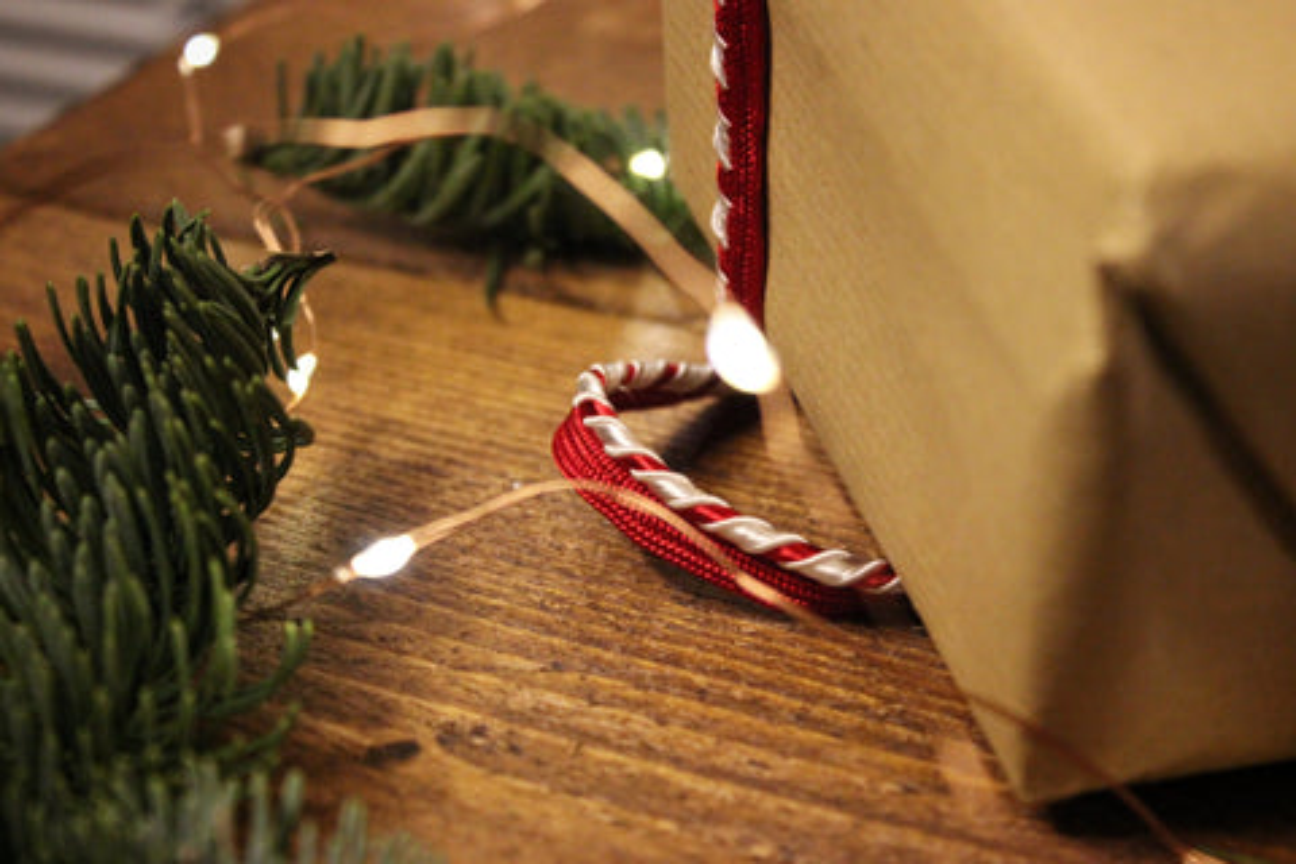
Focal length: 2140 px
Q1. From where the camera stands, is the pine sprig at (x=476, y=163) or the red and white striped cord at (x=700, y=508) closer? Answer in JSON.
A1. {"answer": "red and white striped cord"}

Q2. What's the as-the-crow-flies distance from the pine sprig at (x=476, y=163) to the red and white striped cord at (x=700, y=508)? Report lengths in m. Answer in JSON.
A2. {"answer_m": 0.097}

